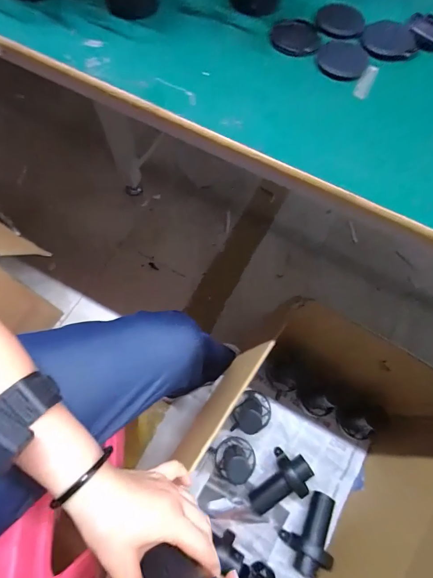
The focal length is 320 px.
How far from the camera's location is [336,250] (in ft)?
3.709

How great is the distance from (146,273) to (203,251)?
19.8 cm

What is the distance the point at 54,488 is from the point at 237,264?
0.817m

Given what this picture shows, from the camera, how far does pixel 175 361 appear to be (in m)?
0.433

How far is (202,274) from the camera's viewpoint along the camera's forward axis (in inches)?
40.18

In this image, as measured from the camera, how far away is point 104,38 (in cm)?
31.0

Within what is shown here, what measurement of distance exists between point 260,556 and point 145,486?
2.266ft

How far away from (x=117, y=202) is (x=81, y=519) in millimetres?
1028

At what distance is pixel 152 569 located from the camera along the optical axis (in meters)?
0.271

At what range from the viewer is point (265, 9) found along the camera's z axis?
1.086 feet

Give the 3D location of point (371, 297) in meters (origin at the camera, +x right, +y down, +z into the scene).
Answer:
(0.551, 0.029, 1.131)

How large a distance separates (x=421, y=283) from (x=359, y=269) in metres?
0.188

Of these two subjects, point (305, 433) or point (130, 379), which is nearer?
point (130, 379)

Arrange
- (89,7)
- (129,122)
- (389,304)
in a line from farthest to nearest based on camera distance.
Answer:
1. (389,304)
2. (129,122)
3. (89,7)

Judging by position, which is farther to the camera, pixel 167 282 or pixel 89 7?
pixel 167 282

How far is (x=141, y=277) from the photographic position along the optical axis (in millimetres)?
1029

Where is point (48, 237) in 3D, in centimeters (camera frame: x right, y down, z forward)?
(-62.3, -19.1, 117.1)

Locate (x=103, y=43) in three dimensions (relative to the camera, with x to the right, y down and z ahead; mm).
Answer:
(-112, -242, 308)

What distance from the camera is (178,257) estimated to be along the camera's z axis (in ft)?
3.453

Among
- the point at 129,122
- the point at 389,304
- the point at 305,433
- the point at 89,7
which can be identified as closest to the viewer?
the point at 89,7

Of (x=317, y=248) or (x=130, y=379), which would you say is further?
(x=317, y=248)

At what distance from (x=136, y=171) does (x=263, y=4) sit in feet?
2.698

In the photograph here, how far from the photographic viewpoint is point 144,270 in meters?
1.040
